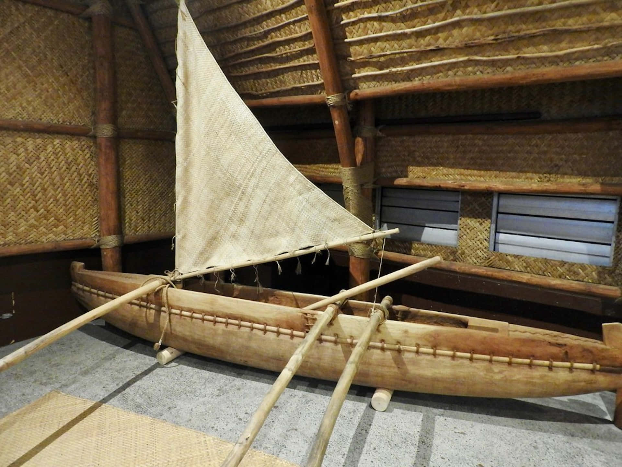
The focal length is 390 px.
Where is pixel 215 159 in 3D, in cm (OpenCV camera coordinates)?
(-61, -47, 248)

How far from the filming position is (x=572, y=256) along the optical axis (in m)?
2.61

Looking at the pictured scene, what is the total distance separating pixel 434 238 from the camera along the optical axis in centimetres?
314

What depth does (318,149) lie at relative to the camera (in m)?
3.49

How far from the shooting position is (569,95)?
252 cm

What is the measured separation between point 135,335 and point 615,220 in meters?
3.49

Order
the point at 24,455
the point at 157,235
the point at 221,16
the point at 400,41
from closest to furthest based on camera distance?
the point at 24,455
the point at 400,41
the point at 221,16
the point at 157,235

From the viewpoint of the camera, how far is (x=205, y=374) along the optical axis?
2.65m

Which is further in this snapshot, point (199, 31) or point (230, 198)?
point (199, 31)

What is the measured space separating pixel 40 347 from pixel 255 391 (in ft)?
4.03

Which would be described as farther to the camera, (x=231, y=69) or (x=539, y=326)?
(x=231, y=69)

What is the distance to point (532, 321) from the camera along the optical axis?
8.97 ft

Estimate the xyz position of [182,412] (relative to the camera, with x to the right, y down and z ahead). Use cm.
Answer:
(-74, 104, 225)

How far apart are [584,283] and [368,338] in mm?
1556

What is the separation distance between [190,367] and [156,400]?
0.39 meters

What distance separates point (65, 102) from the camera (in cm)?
313

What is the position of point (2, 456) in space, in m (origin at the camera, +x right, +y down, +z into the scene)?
(-1.52, 1.10, 1.91)

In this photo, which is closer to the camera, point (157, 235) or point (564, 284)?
point (564, 284)

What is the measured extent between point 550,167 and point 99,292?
3.41 metres

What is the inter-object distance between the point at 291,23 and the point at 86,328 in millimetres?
3003

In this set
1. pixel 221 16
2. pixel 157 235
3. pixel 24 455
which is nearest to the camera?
pixel 24 455

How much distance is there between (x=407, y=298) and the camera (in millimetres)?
3229

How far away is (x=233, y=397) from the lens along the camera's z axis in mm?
2400
